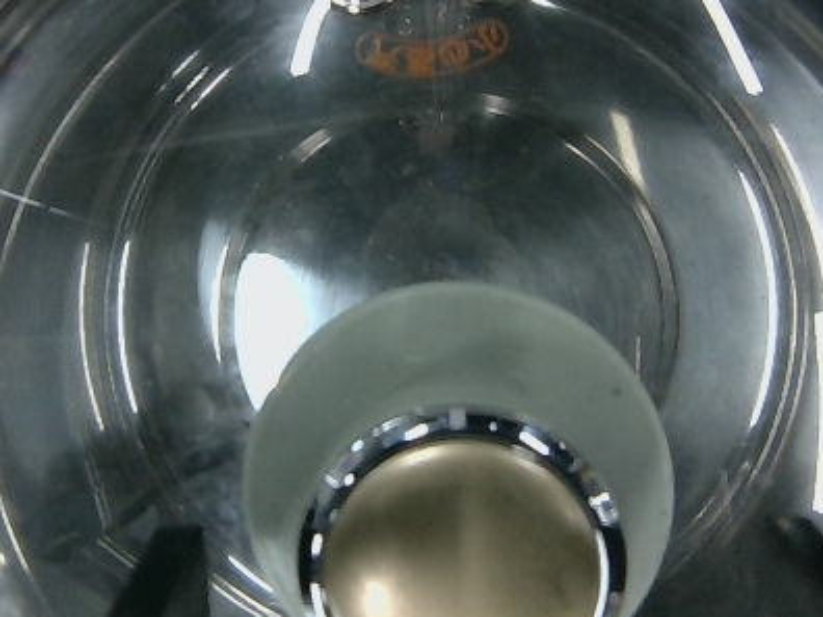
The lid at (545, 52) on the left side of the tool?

no

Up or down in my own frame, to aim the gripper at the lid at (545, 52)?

up

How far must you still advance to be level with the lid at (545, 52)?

approx. 3.7 in

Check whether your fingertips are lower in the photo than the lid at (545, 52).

yes

